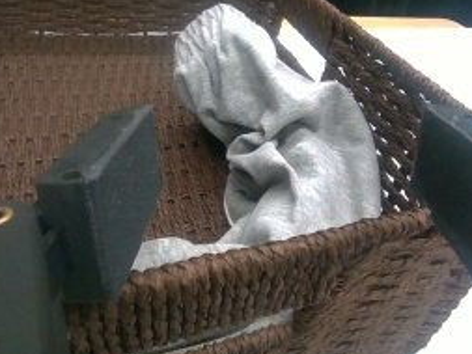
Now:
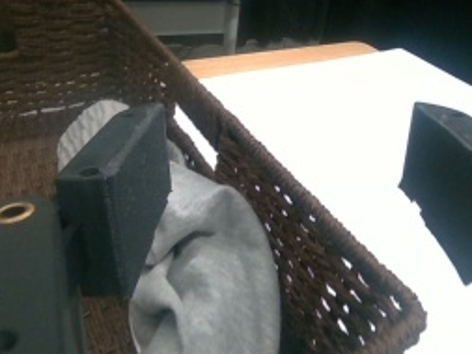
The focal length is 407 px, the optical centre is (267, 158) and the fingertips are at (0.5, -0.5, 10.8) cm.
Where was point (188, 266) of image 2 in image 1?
[294, 148]
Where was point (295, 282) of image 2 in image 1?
[403, 168]
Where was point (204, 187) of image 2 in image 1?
[314, 82]
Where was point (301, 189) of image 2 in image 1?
[421, 76]
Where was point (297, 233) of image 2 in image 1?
[409, 124]
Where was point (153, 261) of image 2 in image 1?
[262, 140]
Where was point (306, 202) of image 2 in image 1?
[427, 86]
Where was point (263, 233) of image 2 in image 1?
[369, 130]
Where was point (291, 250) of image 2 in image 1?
[398, 144]
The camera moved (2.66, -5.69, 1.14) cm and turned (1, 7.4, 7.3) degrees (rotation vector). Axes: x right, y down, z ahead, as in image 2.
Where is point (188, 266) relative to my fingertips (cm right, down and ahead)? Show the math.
Same point in image 1: (294, 148)
Lens distortion: small
Without the rotation = (294, 148) rotated by (-1, -7.4, -7.3) degrees = (240, 155)
Shift in y = 155 − 266 = -111 px
Pixels from centre = 155 − 158 = -3 px
Depth = (focal length × move down − pixels from centre × move ahead) / shift = (407 × (-5.69) − (-3) × 1.14) / (-111) = (-2315.83 − (-3.42)) / (-111) = -2312.41 / (-111) = 20.8 cm
Right of the camera = (x − centre x) × depth / focal length = (188 − 267) × 20.8 / 407 = -4.0 cm
Down from the camera = (y − centre y) × depth / focal length = (266 − 158) × 20.8 / 407 = 5.5 cm
From the fingertips = (right, down, depth) − fingertips = (-4.0, 5.5, 20.8) − (0.5, -0.5, 10.8) = (-4.5, 6.0, 10.0) cm
Between the fingers? no
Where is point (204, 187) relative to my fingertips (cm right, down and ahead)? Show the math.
Same point in image 1: (314, 82)
Lens distortion: small
Without the rotation = (314, 82) rotated by (-1, -7.4, -7.3) degrees = (252, 88)
Shift in y = 88 − 187 = -99 px
Pixels from centre = 88 − 158 = -70 px
Depth = (focal length × move down − pixels from centre × move ahead) / shift = (407 × (-5.69) − (-70) × 1.14) / (-99) = (-2315.83 − (-79.8)) / (-99) = -2236.03 / (-99) = 22.6 cm
Right of the camera = (x − centre x) × depth / focal length = (204 − 267) × 22.6 / 407 = -3.5 cm
Down from the camera = (y − centre y) × depth / focal length = (187 − 158) × 22.6 / 407 = 1.6 cm
From the fingertips = (right, down, depth) − fingertips = (-3.5, 1.6, 22.6) − (0.5, -0.5, 10.8) = (-4.0, 2.1, 11.8) cm
Between the fingers? no
